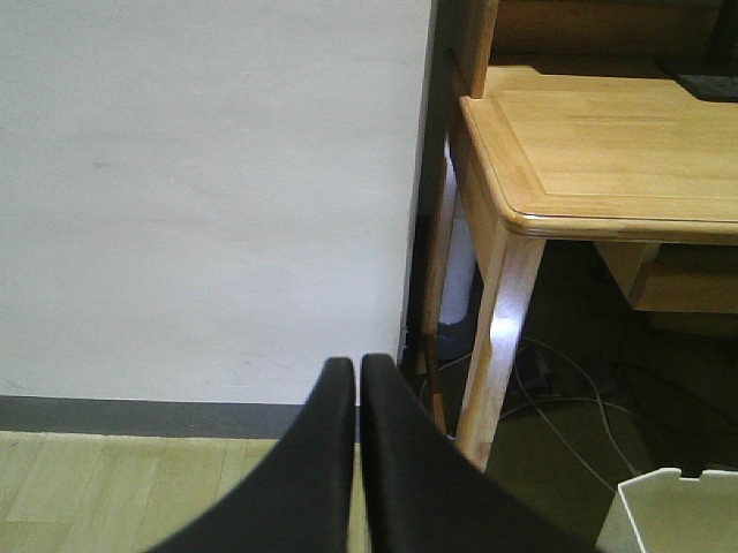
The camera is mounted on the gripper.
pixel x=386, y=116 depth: 78.1 centimetres.
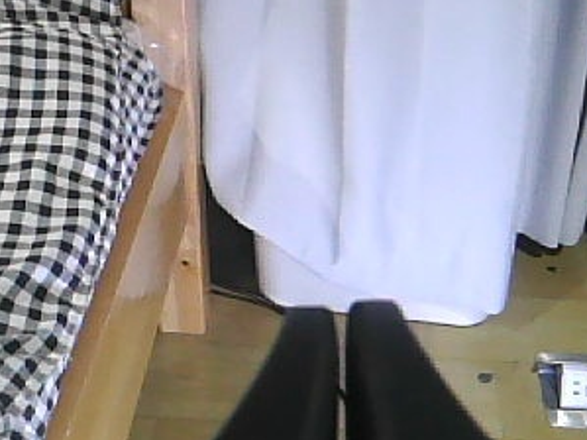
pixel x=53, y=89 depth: 85.7 centimetres.
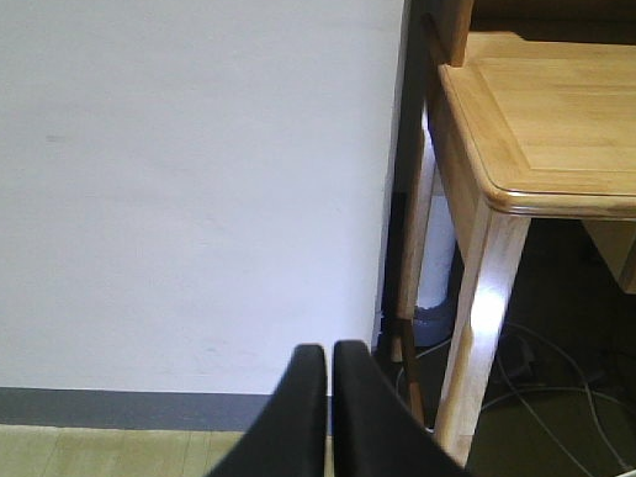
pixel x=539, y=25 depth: 90.9 centimetres.
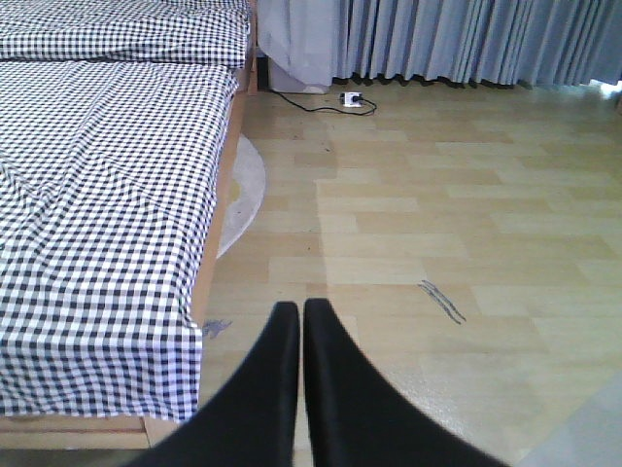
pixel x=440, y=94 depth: 281.6 centimetres.
